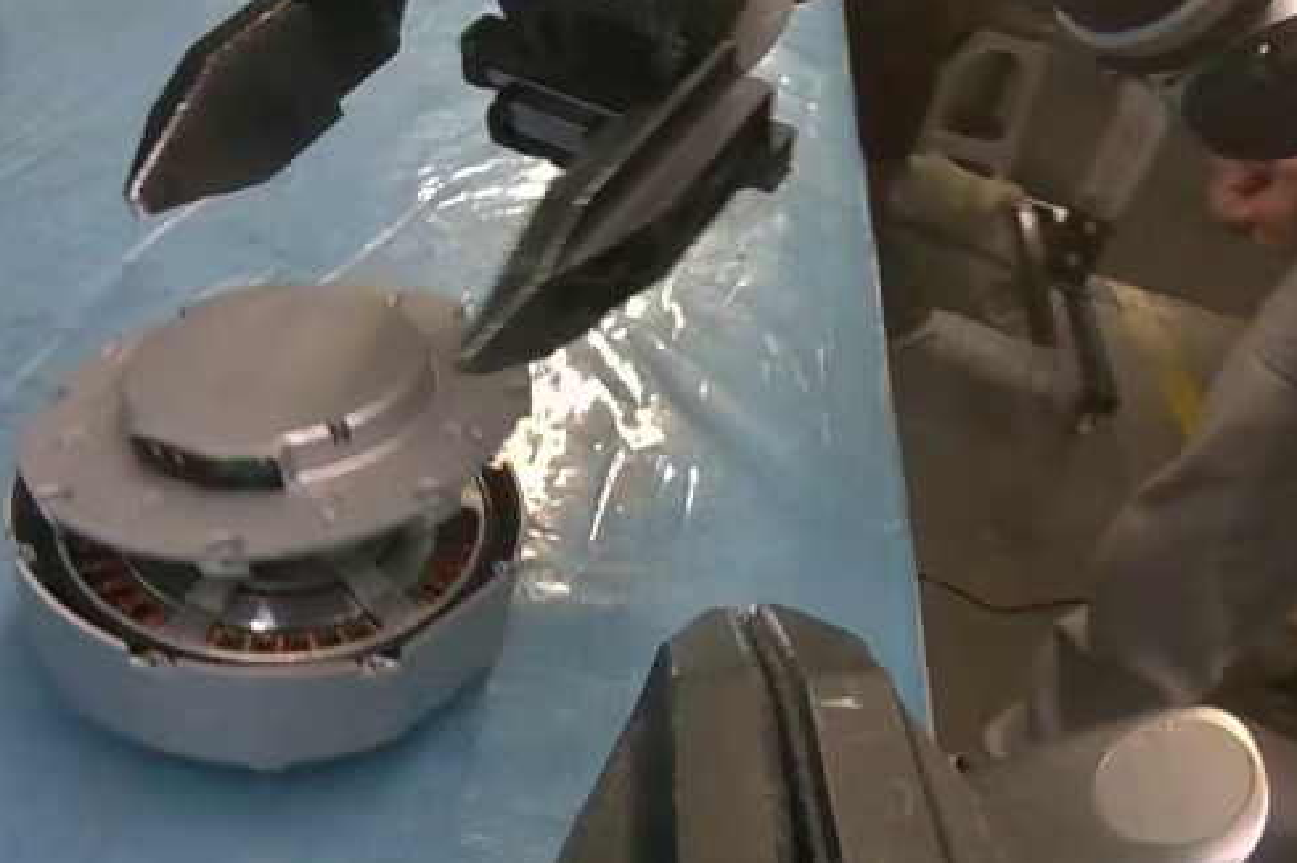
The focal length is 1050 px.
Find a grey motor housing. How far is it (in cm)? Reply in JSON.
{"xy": [268, 520], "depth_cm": 17.0}
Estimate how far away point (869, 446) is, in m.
0.31
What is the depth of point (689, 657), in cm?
8.5
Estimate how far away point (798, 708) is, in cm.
7.6
